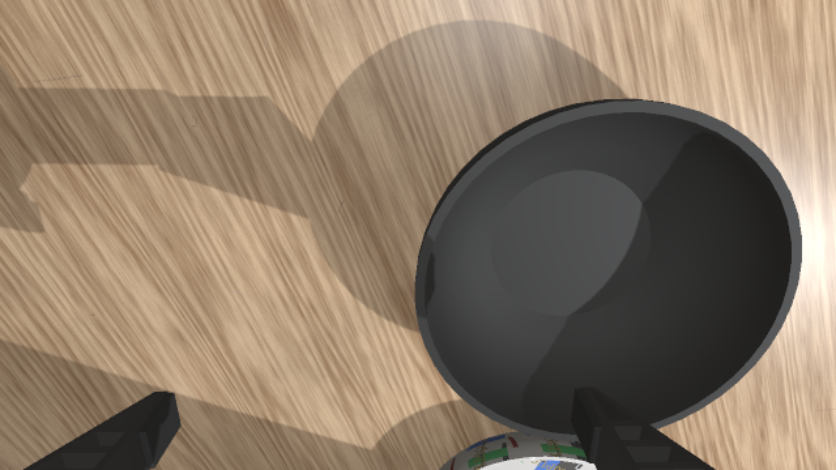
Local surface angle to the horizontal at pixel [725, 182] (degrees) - 62 deg
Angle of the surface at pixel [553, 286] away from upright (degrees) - 90 deg
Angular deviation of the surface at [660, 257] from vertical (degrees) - 59 deg
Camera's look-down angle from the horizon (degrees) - 68 deg
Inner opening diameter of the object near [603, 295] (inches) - 4 inches
